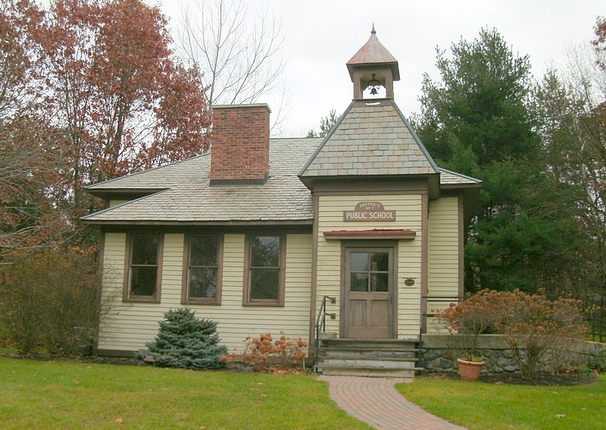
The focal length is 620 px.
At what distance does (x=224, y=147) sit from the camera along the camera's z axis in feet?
54.3

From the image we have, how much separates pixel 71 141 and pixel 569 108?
62.9 ft

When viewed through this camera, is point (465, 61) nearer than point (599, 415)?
No

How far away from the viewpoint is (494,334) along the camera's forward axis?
12438 mm

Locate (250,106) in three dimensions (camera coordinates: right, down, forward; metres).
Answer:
(-1.41, -2.91, 16.58)

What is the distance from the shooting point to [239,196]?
15.7m

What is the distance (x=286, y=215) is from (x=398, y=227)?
8.72 feet

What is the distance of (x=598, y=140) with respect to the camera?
75.6 feet

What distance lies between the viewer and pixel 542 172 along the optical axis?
24.3 metres

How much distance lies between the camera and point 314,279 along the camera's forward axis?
13.7 m

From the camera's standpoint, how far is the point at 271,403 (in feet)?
28.6

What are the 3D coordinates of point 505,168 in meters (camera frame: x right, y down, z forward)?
(7.28, -1.66, 22.17)

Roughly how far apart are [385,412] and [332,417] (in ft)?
3.11

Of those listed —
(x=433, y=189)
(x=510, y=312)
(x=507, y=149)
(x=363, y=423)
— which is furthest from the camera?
(x=507, y=149)

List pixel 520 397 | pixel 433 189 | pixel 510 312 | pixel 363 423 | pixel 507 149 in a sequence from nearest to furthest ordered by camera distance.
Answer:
pixel 363 423
pixel 520 397
pixel 510 312
pixel 433 189
pixel 507 149

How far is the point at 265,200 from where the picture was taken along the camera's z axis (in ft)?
50.2

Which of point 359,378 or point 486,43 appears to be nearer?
point 359,378

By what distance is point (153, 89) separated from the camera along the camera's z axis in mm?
26062

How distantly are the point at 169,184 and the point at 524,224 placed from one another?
12.0m

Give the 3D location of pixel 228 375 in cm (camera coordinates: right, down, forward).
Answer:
(-141, 302, 1168)

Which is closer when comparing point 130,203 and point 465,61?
point 130,203

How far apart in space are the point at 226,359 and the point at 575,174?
18.1 meters

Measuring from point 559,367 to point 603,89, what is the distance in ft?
49.7
